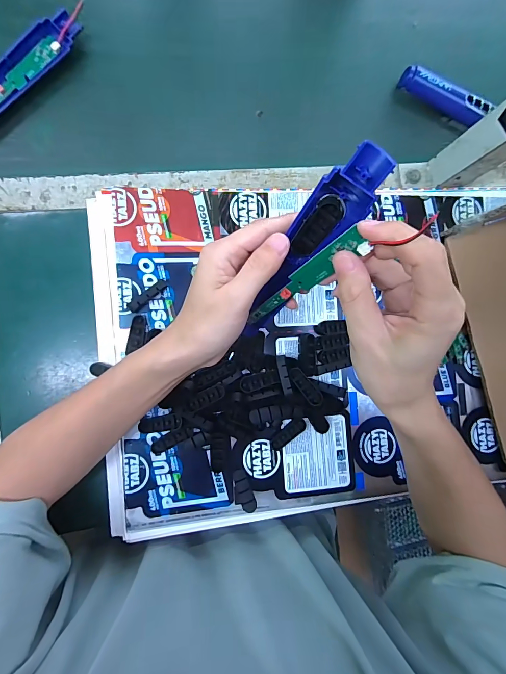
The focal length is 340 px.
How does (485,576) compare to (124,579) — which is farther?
(124,579)

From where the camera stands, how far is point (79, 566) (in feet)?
1.188

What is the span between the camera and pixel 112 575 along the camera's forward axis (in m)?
0.350

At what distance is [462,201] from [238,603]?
1.732 feet

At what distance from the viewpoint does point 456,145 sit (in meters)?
0.409

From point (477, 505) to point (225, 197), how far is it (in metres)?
0.395

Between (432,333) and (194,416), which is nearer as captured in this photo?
(432,333)

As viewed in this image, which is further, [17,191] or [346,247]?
[17,191]

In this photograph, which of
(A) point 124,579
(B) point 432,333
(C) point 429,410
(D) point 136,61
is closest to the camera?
(B) point 432,333

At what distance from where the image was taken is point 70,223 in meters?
0.382

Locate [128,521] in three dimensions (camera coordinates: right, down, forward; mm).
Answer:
(-133, 197, 368)

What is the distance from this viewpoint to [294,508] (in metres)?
0.400

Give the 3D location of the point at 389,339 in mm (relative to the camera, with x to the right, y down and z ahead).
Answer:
(89, 2, 225)

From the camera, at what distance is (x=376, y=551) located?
0.821 meters

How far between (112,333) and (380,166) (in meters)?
0.305

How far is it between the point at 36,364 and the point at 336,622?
1.242 feet

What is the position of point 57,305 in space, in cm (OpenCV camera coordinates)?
(-21.6, -3.5, 38.1)

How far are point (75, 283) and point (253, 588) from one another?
0.366m

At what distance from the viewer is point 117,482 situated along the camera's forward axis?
1.232 ft

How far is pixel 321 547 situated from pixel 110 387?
30.2 cm

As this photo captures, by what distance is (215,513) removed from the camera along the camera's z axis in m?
0.384

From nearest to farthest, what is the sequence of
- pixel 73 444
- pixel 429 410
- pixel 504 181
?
pixel 429 410
pixel 73 444
pixel 504 181

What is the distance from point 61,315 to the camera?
381 millimetres
